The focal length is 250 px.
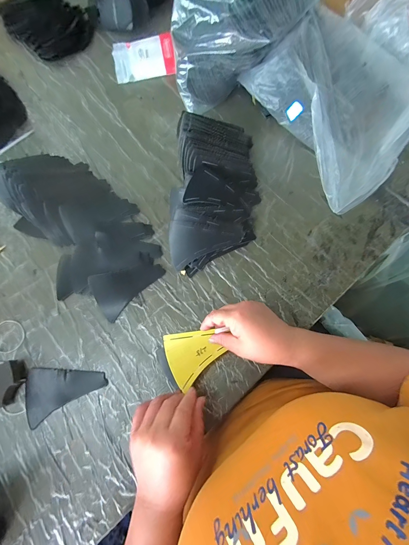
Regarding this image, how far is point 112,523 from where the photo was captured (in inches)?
12.92

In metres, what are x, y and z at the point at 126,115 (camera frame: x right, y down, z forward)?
(-0.171, -0.347, 0.542)

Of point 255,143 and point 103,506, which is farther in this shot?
point 255,143

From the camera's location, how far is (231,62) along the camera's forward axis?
0.47 m

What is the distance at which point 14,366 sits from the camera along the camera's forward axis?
38.0 cm

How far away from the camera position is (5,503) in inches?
13.38

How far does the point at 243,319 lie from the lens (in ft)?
1.05

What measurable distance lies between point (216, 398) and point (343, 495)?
0.675 feet

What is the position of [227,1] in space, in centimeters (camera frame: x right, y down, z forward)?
(3.7, -43.4, 39.3)

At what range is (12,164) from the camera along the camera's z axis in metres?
0.45

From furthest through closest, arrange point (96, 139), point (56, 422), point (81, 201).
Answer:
point (96, 139) > point (81, 201) > point (56, 422)

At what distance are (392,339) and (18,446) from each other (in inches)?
37.58

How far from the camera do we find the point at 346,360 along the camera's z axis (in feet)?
1.04

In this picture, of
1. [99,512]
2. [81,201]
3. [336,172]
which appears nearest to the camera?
[99,512]

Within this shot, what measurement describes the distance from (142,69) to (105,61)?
10.3 cm

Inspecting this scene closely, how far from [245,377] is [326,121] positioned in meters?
0.44

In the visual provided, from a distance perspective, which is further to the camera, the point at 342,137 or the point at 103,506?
the point at 342,137

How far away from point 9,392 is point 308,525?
416 mm

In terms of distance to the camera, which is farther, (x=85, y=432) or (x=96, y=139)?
(x=96, y=139)

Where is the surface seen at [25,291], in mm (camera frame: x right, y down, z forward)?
(-315, 33, 433)

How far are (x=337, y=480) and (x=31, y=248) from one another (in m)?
0.55

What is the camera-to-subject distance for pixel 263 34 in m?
0.42

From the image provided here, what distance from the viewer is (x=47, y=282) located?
0.44 m
